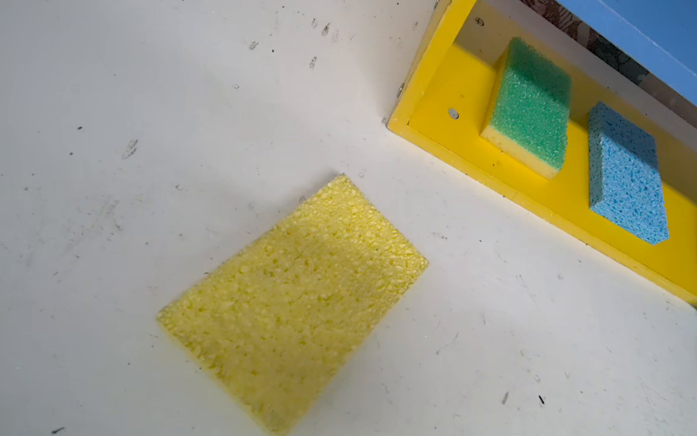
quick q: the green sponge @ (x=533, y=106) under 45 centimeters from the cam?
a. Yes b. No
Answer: a. Yes
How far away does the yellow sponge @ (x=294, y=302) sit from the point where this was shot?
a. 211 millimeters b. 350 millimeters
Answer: a. 211 millimeters
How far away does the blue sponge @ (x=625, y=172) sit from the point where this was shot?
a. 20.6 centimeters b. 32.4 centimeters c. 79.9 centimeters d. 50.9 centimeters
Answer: b. 32.4 centimeters
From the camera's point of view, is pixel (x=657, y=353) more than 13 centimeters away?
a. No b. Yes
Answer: b. Yes
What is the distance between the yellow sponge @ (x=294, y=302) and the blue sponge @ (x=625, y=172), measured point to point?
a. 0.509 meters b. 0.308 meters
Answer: b. 0.308 meters
